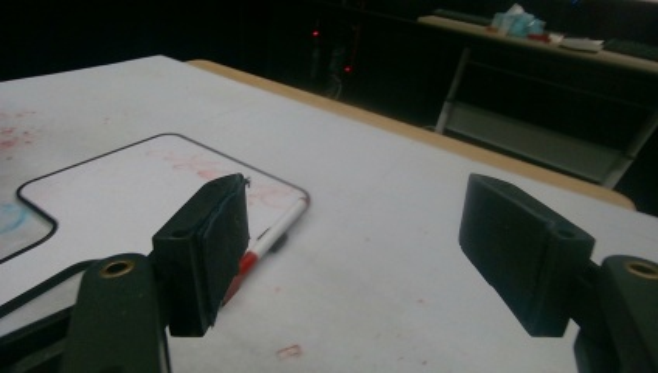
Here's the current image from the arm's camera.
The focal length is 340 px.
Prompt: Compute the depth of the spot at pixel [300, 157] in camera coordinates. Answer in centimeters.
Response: 39.1

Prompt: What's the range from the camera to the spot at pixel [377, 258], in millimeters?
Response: 270

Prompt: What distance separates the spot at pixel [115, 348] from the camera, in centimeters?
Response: 4.7

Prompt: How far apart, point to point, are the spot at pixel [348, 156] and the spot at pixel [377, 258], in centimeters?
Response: 16.8

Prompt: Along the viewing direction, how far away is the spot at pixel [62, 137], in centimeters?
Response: 36.0

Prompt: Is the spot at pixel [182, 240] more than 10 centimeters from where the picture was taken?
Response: no

